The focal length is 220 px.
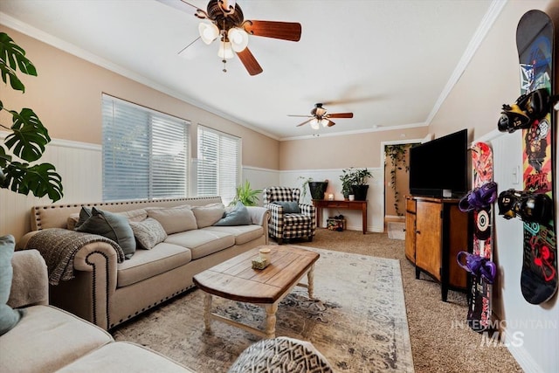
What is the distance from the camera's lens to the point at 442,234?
2.02 m

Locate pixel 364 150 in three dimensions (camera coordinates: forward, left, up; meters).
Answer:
(5.14, -2.00, 0.84)

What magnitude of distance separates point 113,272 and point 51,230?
69cm

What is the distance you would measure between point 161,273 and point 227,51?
189 centimetres

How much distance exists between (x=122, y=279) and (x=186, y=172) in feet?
7.07

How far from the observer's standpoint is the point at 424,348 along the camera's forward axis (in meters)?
1.42

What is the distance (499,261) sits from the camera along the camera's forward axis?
158cm

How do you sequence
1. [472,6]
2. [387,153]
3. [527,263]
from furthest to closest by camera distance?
[387,153] > [472,6] > [527,263]

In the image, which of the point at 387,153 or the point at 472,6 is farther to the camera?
the point at 387,153

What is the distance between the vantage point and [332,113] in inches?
158

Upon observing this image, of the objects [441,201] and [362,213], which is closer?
[441,201]

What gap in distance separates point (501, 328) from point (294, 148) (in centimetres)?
504

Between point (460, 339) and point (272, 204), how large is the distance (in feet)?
10.1

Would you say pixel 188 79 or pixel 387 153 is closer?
pixel 188 79

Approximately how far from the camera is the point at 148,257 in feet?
6.04

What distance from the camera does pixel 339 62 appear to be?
2393 millimetres

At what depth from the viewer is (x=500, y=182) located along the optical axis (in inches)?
62.3

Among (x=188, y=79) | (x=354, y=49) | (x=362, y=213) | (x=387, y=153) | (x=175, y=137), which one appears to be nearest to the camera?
(x=354, y=49)

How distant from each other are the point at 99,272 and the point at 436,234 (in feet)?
9.30

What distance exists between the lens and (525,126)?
123cm

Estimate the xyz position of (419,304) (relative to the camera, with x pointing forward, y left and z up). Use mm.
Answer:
(1953, -1248, -1050)

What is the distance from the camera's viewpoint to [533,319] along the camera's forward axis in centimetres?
123

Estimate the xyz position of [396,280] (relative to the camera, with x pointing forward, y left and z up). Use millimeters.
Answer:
(2418, -1295, -1040)
